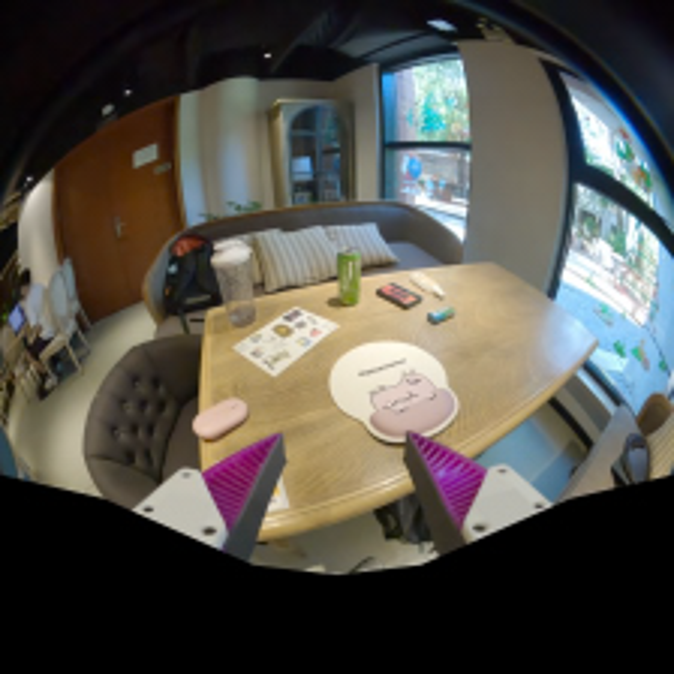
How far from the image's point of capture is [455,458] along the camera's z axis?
11.1 cm

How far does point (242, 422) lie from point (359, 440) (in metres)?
0.20

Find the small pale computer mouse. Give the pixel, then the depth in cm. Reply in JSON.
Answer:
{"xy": [221, 419], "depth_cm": 40.0}

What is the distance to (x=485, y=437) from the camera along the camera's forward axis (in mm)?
366

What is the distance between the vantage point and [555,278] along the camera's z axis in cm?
110.5

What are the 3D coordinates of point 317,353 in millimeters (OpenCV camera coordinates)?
(-42, 36, 555)

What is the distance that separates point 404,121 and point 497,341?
2359 mm

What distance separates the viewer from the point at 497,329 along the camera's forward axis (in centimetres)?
60.6

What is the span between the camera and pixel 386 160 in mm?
2140

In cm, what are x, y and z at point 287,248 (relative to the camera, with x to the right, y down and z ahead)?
(-27.8, -49.0, 138.9)

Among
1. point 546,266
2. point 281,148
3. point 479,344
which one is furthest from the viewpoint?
point 281,148

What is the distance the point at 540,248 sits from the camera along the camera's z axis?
3.539 feet

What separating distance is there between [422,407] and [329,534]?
0.76 meters

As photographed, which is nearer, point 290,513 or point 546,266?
point 290,513

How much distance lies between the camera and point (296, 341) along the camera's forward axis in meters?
0.59

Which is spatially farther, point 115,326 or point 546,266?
point 115,326

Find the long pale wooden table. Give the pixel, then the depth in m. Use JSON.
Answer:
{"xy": [513, 362], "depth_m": 0.504}

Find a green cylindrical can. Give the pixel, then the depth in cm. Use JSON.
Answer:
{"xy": [347, 278], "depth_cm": 66.2}

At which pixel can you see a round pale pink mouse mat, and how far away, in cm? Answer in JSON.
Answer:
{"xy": [395, 392], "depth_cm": 45.8}

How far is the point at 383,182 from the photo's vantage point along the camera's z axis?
2.27 m

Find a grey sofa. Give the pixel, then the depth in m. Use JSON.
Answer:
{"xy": [419, 227], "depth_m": 1.644}

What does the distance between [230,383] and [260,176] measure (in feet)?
9.10
